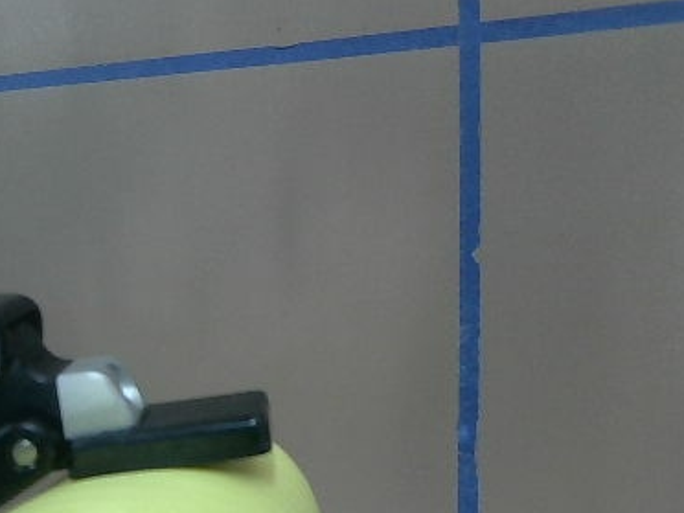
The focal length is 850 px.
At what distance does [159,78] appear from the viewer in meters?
0.46

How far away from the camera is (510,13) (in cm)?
39.4

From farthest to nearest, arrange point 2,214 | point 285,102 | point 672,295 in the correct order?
point 2,214 → point 285,102 → point 672,295

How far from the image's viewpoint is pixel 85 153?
0.47 m

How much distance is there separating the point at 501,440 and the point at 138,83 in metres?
0.27

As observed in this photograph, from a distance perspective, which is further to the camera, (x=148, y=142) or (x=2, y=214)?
(x=2, y=214)

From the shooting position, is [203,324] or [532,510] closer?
[532,510]

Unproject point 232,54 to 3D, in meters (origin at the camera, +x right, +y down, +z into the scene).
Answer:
(-0.058, -0.107, 0.442)

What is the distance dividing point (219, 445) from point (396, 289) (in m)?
0.23

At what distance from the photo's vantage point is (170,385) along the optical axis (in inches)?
17.85

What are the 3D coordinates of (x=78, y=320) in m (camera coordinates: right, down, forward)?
(-0.150, 0.037, 0.474)

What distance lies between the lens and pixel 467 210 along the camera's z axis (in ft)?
1.31

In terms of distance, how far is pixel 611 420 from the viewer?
380mm

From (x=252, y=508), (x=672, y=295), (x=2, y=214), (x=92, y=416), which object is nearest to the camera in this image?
(x=252, y=508)

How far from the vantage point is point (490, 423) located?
15.64 inches

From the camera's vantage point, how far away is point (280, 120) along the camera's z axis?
0.43m

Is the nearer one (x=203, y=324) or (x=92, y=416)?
(x=92, y=416)

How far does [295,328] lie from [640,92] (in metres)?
0.19

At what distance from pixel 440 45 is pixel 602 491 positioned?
21.2cm

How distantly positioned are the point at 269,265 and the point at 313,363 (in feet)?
0.18

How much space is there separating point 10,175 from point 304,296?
0.667 ft

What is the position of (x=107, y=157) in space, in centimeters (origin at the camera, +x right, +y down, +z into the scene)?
(-13.3, -5.6, 46.8)

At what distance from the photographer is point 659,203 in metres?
0.37
